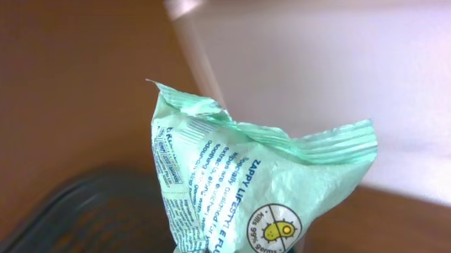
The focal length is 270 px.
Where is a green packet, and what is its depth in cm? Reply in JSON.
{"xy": [252, 181], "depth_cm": 7.1}
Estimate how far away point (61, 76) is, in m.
0.36
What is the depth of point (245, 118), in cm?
64.5
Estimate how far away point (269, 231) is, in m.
0.07
